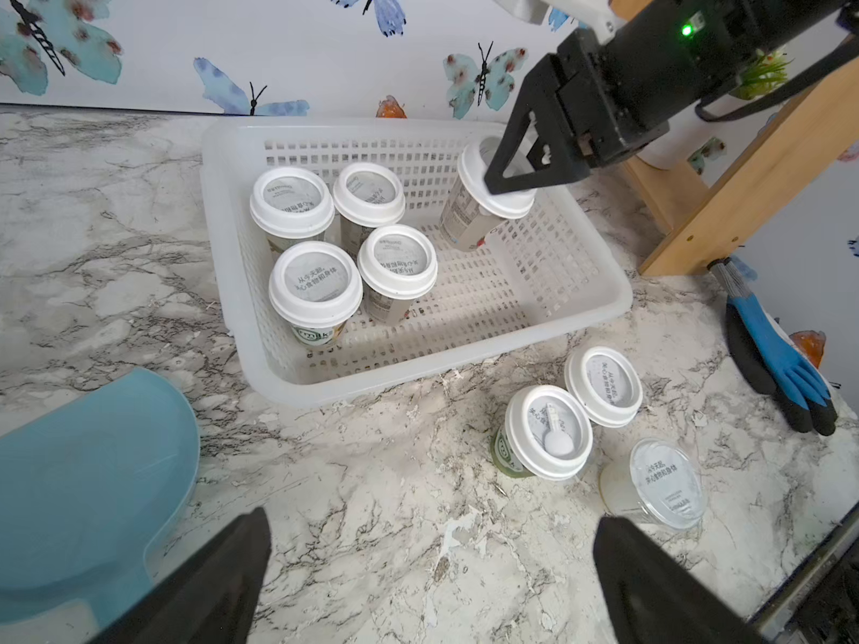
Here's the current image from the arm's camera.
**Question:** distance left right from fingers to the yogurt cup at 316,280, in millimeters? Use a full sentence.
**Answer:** The left/right displacement of the yogurt cup at 316,280 relative to the tool tip is 88 millimeters left.

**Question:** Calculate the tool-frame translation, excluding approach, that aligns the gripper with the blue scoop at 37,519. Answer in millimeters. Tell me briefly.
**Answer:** Go 254 millimeters left and 119 millimeters down.

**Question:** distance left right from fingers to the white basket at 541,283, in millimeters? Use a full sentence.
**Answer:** The left/right displacement of the white basket at 541,283 relative to the tool tip is 126 millimeters right.

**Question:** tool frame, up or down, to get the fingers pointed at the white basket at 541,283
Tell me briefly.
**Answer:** Go down.

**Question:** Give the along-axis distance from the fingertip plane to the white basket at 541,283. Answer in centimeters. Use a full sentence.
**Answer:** In the pointing direction, the distance still to close between the jaws and the white basket at 541,283 is 32.4 centimeters.

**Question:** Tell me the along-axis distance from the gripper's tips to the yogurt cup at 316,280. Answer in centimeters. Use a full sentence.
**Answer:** To be level with the yogurt cup at 316,280, the gripper must still advance 20.1 centimeters.

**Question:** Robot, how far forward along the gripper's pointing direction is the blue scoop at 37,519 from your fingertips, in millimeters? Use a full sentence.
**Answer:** The blue scoop at 37,519 lies ahead of the gripper tips, along the gripper axis, by 93 millimeters.

